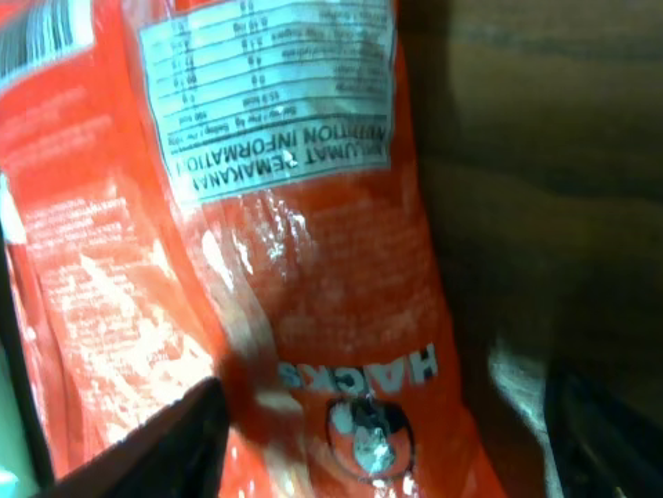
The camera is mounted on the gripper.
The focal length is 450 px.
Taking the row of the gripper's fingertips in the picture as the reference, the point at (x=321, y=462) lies below it.
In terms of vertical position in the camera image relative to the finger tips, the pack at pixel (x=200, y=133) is further up.
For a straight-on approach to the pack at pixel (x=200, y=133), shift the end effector 3cm to the left and 6cm up.
